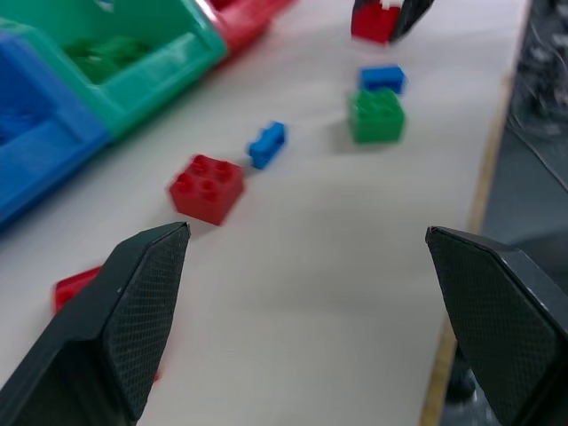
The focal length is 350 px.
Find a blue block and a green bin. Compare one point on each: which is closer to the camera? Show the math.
Blue block: pixel (267, 146), depth ≈ 21.9 cm
Green bin: pixel (127, 55), depth ≈ 28.8 cm
Compare the depths: 21.9 < 28.8
Closer to the camera: blue block
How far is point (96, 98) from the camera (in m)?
0.210
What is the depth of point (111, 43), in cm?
29.7
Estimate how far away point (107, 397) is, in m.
0.062
